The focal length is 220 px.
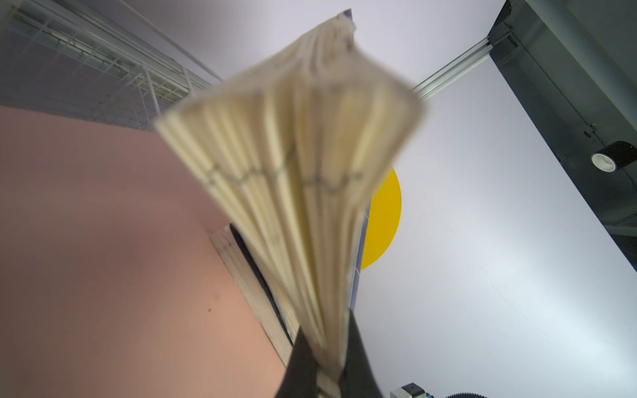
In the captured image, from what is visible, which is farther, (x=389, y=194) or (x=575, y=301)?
(x=575, y=301)

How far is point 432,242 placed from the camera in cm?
63.1

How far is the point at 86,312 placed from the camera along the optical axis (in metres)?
0.080

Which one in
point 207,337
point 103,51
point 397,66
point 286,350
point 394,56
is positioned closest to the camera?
point 207,337

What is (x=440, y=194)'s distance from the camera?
62.5 cm

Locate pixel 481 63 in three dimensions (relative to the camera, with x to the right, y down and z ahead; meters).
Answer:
(0.418, -0.327, 0.590)

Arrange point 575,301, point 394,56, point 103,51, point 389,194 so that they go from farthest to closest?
1. point 575,301
2. point 394,56
3. point 389,194
4. point 103,51

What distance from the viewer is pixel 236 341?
0.125 metres

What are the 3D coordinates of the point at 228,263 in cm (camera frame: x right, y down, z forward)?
(-6.1, 4.1, 14.4)

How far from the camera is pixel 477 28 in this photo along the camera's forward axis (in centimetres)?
50.1

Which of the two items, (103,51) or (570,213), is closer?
(103,51)

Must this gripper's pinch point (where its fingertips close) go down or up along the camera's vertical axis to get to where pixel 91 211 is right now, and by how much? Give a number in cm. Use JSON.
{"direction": "up", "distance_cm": 4.5}

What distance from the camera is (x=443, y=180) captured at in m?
0.622

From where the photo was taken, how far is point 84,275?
0.277 feet

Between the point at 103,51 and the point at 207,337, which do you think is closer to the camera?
the point at 207,337

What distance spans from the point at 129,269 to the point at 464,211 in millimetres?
696

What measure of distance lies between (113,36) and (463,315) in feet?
2.685

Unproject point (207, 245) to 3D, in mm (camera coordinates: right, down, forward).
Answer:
(-72, 29, 140)

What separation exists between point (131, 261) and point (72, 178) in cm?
4.1

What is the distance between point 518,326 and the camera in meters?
0.570

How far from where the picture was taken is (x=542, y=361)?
55.4 centimetres

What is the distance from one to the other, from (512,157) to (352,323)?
27.66 inches

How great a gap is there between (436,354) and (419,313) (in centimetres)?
10.9

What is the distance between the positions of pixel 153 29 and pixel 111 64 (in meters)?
0.049

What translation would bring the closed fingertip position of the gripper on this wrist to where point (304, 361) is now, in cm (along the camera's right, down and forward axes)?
(-0.5, -0.5, -2.8)

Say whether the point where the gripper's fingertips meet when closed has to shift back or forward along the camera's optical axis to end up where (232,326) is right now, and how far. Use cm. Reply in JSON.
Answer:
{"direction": "forward", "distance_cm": 3.4}

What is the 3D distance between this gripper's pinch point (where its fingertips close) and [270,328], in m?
0.066
